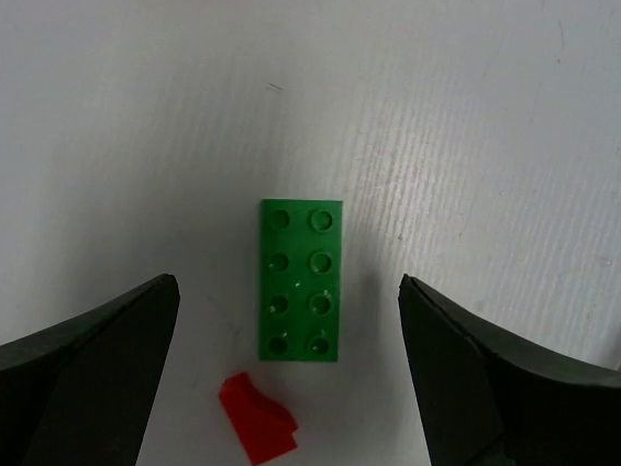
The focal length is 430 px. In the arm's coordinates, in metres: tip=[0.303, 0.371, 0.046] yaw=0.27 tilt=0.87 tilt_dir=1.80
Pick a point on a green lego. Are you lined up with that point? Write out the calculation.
Green lego: at (301, 231)
Going straight down, the gripper lands at: (287, 280)
Error right in the picture ≈ 0.005 m
Error up in the picture ≈ 0.018 m
Picture right, in the arm's axes = (cos(yaw), sin(yaw)) = (cos(0.27), sin(0.27)) = (0.964, 0.267)
Picture up, in the arm's axes = (-sin(yaw), cos(yaw)) = (-0.267, 0.964)
Move = error right · picture right + error up · picture up = 0.005 · (0.964, 0.267) + 0.018 · (-0.267, 0.964) = (0.000, 0.019) m
Target = tip + move = (0.303, 0.371) + (0.000, 0.019) = (0.303, 0.390) m
Length of the move = √(0.000² + 0.019²) = 0.019 m
Lined up (within 0.02 m)? 0.019 < 0.02, so yes
